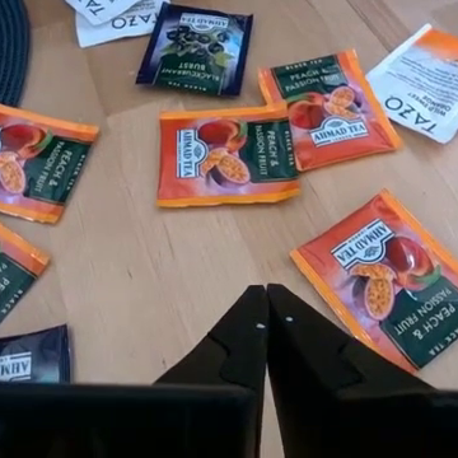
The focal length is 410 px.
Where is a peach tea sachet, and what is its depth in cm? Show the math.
Pixel: (405, 297)
Opposite edges: (343, 219), (450, 344)
Size in the image = √((450 - 343)² + (344 - 219)²) = 165 px
Actual size ≈ 7.4 cm
Distance from the camera = focal length × actual size / size in the image = 410 × 7.4 / 165 = 18.4 cm
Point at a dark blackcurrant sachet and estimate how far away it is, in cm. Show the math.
Pixel: (194, 61)
Opposite edges: (151, 43), (245, 57)
Size in the image = √((245 - 151)² + (57 - 43)²) = 95 px
Actual size ≈ 6.3 cm
Distance from the camera = focal length × actual size / size in the image = 410 × 6.3 / 95 = 27.2 cm
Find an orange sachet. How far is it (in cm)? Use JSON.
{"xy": [342, 131], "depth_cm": 23.5}
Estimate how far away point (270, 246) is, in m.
0.210
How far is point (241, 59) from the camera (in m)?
0.264
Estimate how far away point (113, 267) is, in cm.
20.7
